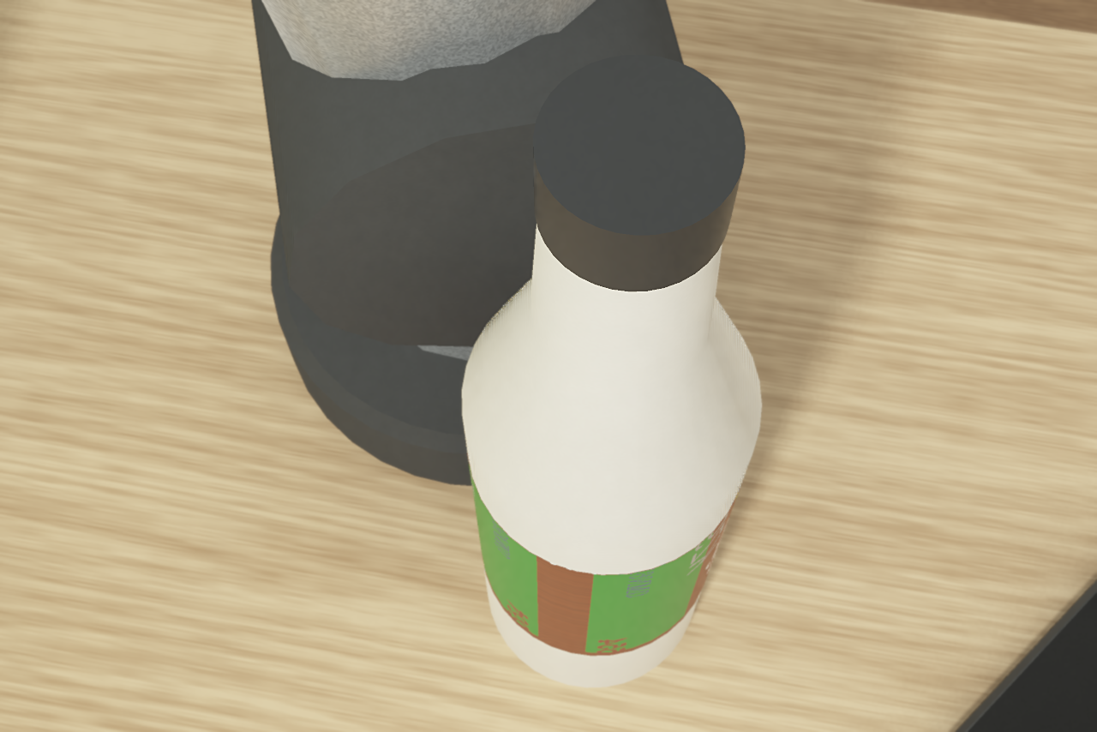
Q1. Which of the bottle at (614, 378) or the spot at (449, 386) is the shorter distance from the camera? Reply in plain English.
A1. The bottle at (614, 378), it seems.

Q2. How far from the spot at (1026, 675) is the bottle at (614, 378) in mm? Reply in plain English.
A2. Estimated: 213 mm.

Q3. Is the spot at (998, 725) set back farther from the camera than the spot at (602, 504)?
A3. Yes.

